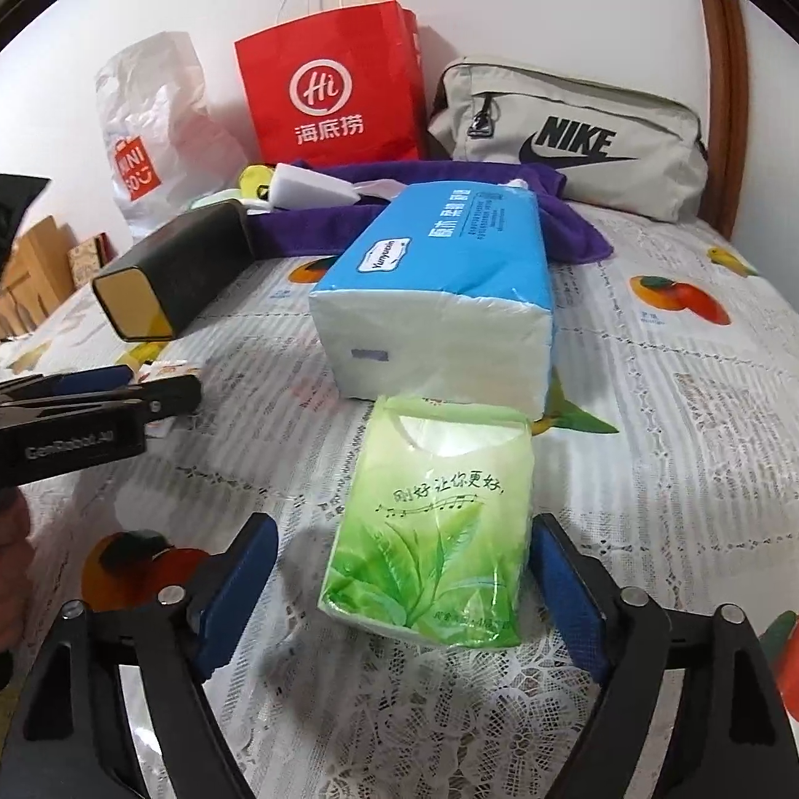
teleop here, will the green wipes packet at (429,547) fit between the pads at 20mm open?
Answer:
nope
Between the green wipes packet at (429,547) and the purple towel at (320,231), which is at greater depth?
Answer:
purple towel
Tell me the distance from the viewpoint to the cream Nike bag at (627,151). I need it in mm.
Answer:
291
